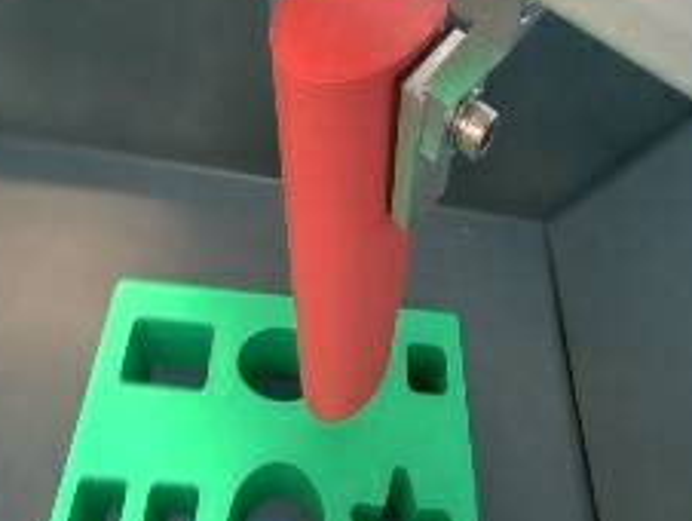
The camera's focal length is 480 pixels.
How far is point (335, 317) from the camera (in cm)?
15.9
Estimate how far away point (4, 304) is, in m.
0.351
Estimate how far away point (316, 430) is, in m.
0.278
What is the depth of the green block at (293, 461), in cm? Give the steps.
Real size ≈ 22.4 cm
Edge pixels: (68, 461), (470, 461)
Apparent size = 470 - 68 = 402 px
Distance = focal length · real size / apparent size = 480 · 22.4 / 402 = 26.7 cm
